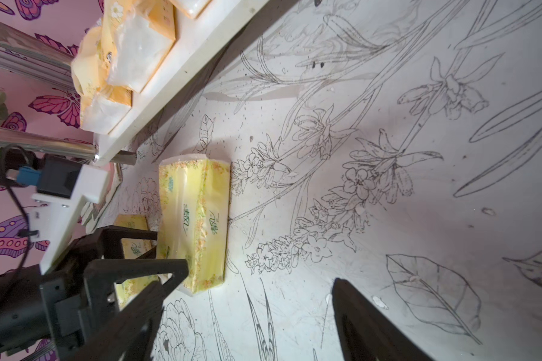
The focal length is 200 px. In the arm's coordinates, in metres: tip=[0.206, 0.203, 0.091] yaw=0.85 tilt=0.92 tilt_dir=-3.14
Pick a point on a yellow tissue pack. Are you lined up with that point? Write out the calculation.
Yellow tissue pack: pixel (193, 177)
Spot straight below the gripper: (320, 262)
Gap right in the picture ≈ -0.113 m
Gap up in the picture ≈ 0.070 m
Picture right, in the arm's axes = (cos(yaw), sin(yaw)) = (cos(0.85), sin(0.85)) = (0.660, 0.751)
Picture up, in the arm's axes = (-sin(yaw), cos(yaw)) = (-0.751, 0.660)
Move = gap right × picture right + gap up × picture up = -0.113 × (0.660, 0.751) + 0.070 × (-0.751, 0.660) = (-0.127, -0.039) m
Target = tip + move = (0.206, 0.203) + (-0.127, -0.039) = (0.079, 0.164) m
Distance to move = √((-0.127)² + (-0.039)²) = 0.133 m
Lined up (within 0.02 m)? 0.133 ≥ 0.02, so no
